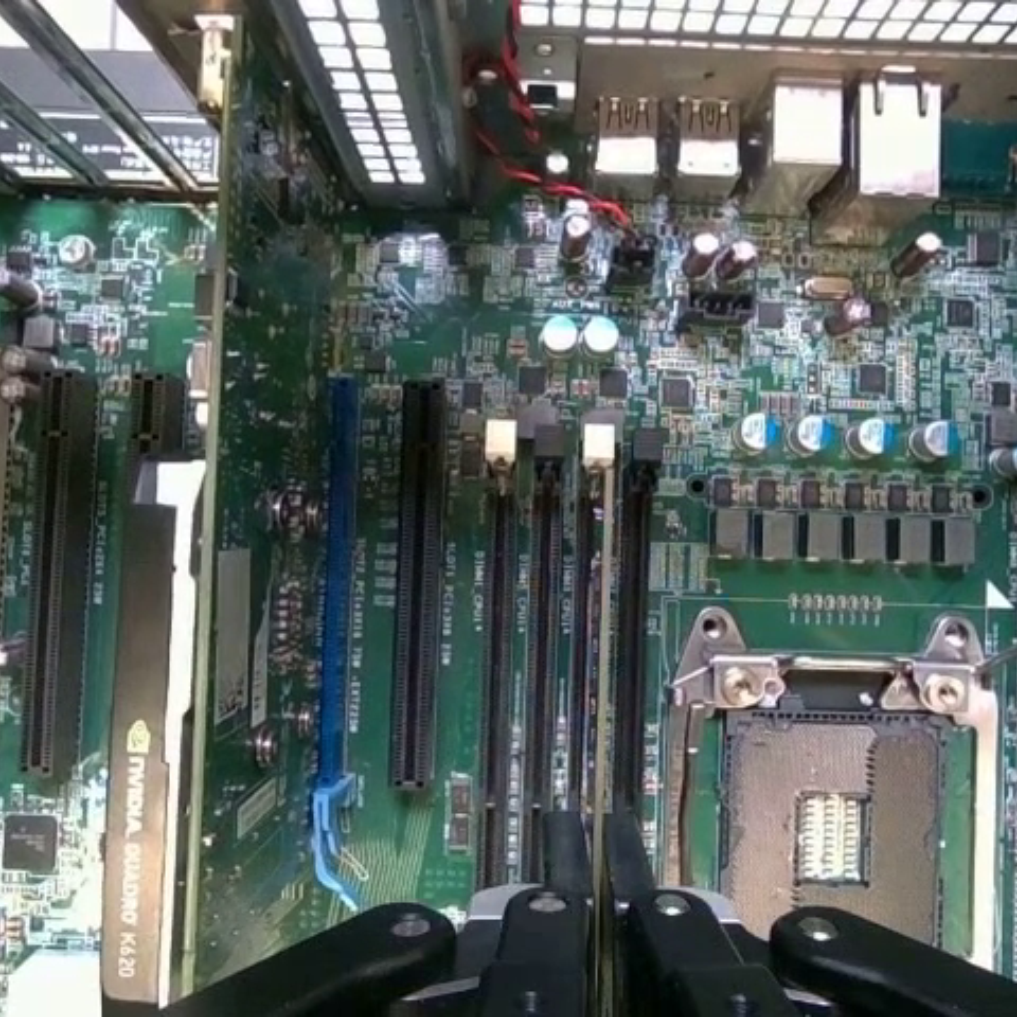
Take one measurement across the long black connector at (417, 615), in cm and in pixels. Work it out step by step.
Real size: about 9.1 cm
Endpoints: (412, 789), (425, 380)
Size in the image = sqrt((425 - 412)^2 + (789 - 380)^2) = 409 px
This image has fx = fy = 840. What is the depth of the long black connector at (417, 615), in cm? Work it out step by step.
Distance from the camera = focal length * real size / size in the image = 840 * 9.1 / 409 = 18.7 cm
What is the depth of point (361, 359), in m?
0.19
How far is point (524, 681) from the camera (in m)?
0.19
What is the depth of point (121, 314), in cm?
19.4
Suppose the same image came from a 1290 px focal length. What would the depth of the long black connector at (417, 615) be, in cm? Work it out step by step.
Distance from the camera = focal length * real size / size in the image = 1290 * 9.1 / 409 = 28.7 cm
